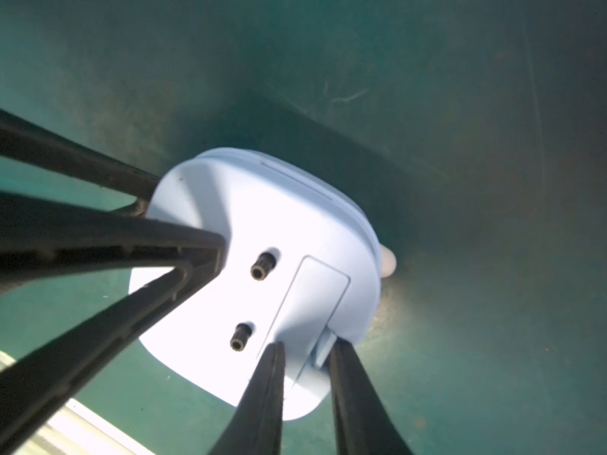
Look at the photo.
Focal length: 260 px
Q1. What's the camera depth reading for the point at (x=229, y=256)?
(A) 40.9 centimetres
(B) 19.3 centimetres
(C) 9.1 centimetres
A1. (C) 9.1 centimetres

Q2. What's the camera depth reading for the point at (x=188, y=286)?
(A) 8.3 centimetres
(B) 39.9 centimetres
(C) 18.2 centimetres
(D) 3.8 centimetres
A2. (A) 8.3 centimetres

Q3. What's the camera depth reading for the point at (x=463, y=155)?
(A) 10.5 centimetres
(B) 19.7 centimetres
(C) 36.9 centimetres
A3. (A) 10.5 centimetres

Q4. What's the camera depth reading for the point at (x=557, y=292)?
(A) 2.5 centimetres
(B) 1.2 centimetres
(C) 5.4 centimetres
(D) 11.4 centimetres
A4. (D) 11.4 centimetres

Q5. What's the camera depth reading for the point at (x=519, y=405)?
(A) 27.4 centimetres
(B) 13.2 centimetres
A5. (B) 13.2 centimetres

